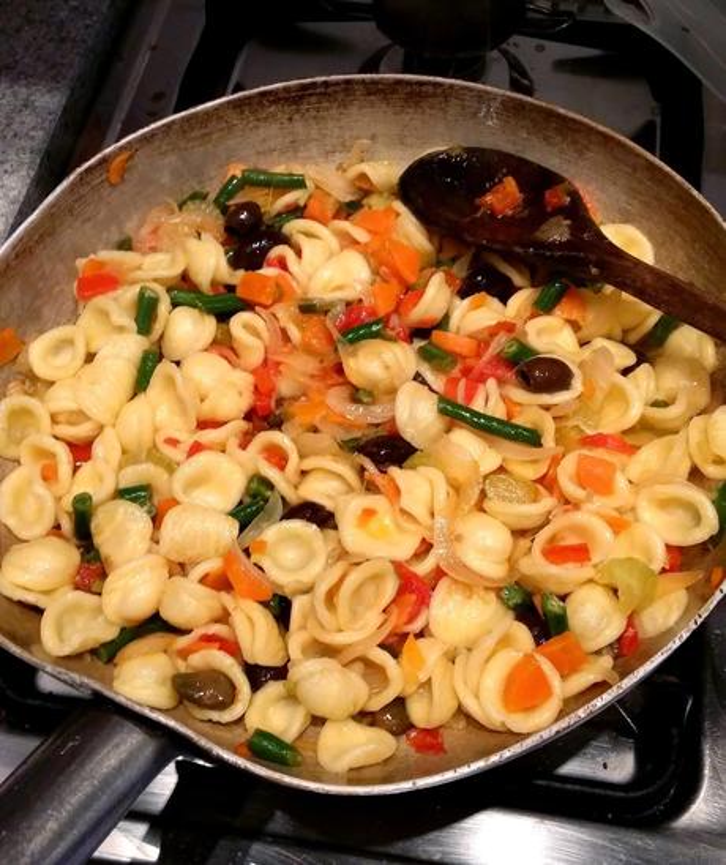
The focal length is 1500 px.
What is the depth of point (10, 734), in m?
0.52
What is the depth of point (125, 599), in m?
0.51
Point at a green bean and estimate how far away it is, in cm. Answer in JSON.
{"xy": [490, 423], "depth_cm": 53.5}
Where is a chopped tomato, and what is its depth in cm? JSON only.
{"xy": [409, 597], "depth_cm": 51.4}
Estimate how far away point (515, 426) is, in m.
0.53
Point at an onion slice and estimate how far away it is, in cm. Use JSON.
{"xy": [355, 408], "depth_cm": 55.7}
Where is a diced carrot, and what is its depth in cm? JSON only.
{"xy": [526, 685], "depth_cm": 48.8}
